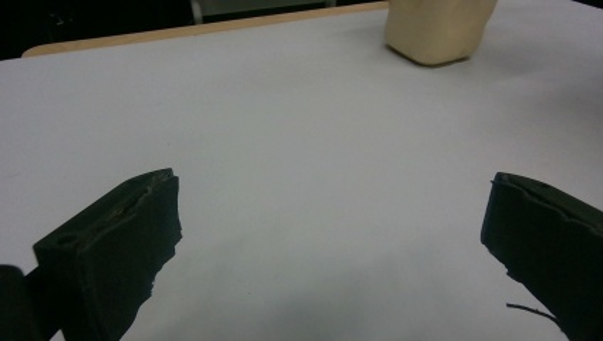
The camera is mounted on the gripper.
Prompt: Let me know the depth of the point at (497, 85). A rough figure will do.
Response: 0.30 m

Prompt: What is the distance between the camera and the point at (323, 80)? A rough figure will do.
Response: 0.30 m

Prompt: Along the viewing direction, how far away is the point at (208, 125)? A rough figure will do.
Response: 0.24 m

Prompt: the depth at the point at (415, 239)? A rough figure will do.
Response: 0.17 m

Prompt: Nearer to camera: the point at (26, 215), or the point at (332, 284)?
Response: The point at (332, 284)

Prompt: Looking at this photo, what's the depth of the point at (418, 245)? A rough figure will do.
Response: 0.17 m

